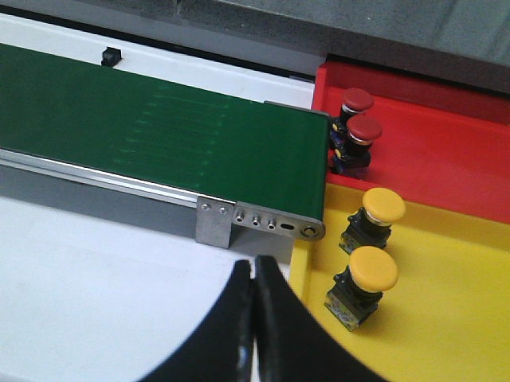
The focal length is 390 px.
Placing a thin print of this photo face down on a lightbox and looking down through the paper, which side would the round red mushroom-head button at [365, 127] appear on: right or left?
[A] left [B] right
[A]
A graduated filter darkens the photo progressively toward its bottom edge. Which of the yellow button at [374, 272] or the round red mushroom-head button at [365, 127] gets darkened more?
[A] the yellow button [B] the round red mushroom-head button
[A]
With scissors working down from the picture's top, which of the round red mushroom-head button at [365, 127] or the yellow button at [374, 272] do they reach first?
[A] the yellow button [B] the round red mushroom-head button
[B]
